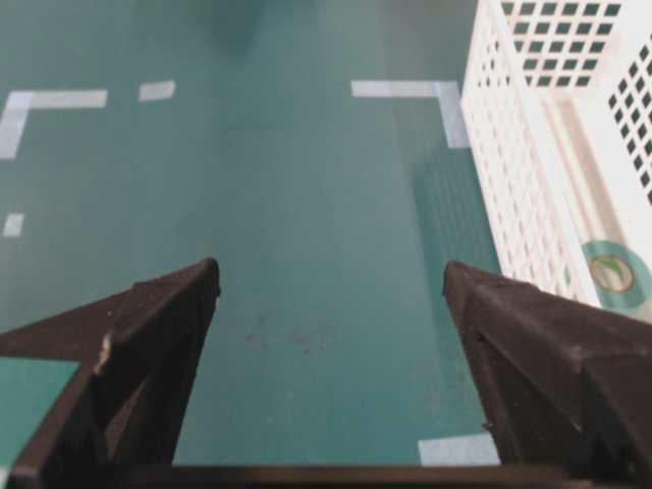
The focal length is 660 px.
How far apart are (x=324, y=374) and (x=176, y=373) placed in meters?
0.27

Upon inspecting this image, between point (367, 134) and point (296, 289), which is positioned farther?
point (367, 134)

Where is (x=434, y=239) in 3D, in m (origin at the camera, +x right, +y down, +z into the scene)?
(0.077, -0.010, 0.455)

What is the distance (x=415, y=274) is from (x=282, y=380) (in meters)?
0.11

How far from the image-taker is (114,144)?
488 mm

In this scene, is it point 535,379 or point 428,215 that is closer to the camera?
point 535,379

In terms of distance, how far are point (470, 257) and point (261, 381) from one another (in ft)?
0.54

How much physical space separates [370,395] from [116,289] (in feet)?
0.57

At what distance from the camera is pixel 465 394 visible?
15.49 inches

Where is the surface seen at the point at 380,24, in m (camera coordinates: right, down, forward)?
(0.051, -0.200, 0.577)

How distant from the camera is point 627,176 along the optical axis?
0.49m

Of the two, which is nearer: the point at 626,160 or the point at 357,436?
the point at 357,436

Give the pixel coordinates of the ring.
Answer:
(613, 273)

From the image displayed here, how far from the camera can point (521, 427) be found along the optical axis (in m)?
0.12

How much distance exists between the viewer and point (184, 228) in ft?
1.47

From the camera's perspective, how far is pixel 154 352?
11.0 cm

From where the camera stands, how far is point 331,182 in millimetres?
478

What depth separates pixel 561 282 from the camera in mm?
336
